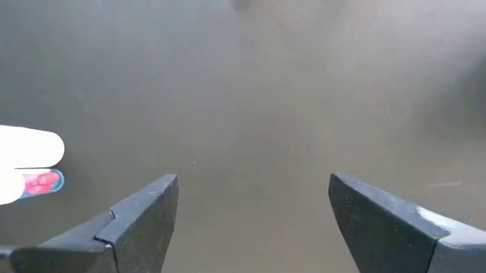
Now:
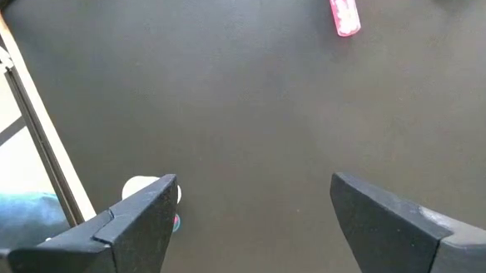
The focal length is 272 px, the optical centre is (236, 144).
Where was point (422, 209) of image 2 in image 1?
on the gripper
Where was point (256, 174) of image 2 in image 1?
[151, 126]
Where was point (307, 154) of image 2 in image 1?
[205, 105]
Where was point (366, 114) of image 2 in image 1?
[265, 66]
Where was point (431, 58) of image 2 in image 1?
[326, 14]
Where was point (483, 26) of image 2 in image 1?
out of view
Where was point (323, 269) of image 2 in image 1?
[217, 219]
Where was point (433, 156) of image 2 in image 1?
[321, 109]
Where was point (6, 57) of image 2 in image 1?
out of view
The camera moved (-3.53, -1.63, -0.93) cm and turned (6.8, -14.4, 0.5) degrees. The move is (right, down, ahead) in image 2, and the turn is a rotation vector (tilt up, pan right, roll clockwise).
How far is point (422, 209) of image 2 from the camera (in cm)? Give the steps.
Match in image 1: it moves with the camera, so can't triangulate
Depth ≈ 7.6 cm
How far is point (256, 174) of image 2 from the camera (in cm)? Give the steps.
Match in image 1: (151, 126)
Lens distortion: small
Corrected for the turn = (151, 126) rotated by (-6.8, 14.4, -0.5) degrees = (222, 159)
Disparity in x = 222 - 256 = -34 px
Pixels from centre = 222 - 236 = -14 px
Depth = (focal length * move right - pixels from centre * move ahead) / disparity = (272 * (-3.53) - (-14) * (-0.93)) / (-34) = (-960.16 - 13.02) / (-34) = -973.18 / (-34) = 28.6 cm
